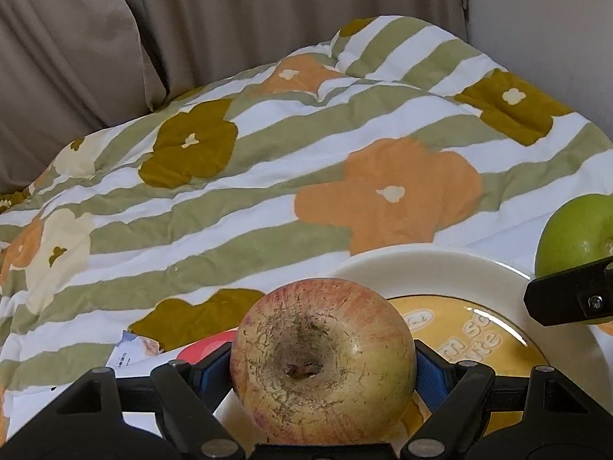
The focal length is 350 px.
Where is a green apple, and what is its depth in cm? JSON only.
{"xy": [586, 233], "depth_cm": 10.0}
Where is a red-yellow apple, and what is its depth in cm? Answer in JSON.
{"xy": [323, 360], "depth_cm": 11.3}
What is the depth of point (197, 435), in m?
0.065
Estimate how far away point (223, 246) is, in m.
0.533
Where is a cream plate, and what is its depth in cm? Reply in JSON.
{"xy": [431, 261], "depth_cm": 19.4}
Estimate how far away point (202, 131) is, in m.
0.691
